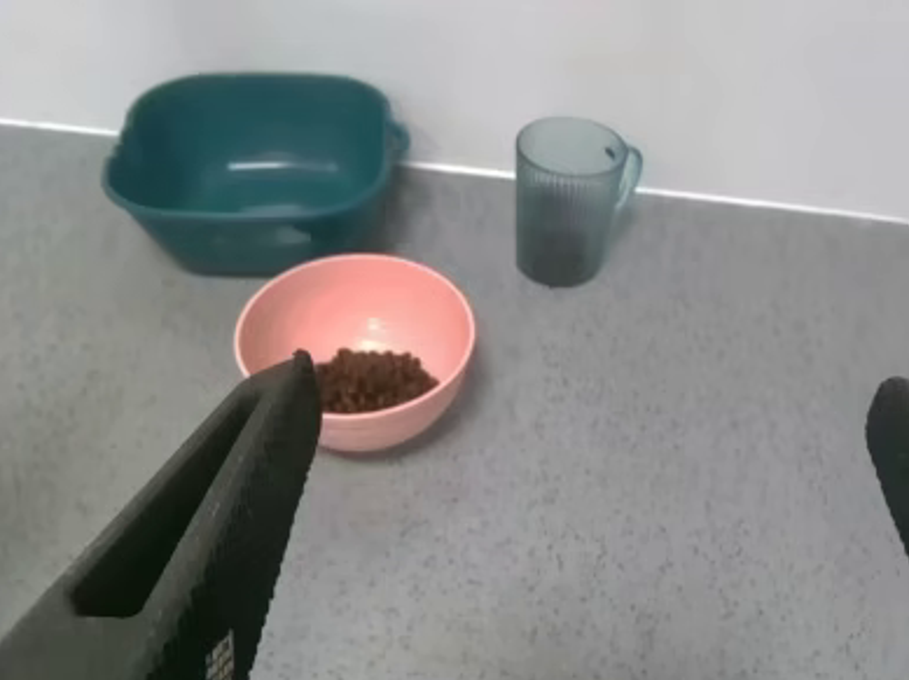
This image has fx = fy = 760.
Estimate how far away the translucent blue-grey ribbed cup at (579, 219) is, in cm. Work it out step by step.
Physical size ≈ 12.7 cm
Opposite edges: (579, 120), (579, 281)
Size in pixels = 281 - 120 = 161 px
Depth = focal length * physical size / size in pixels = 760 * 12.7 / 161 = 60.0 cm
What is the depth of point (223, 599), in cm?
8.6
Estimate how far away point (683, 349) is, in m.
0.588
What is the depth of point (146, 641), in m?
0.073
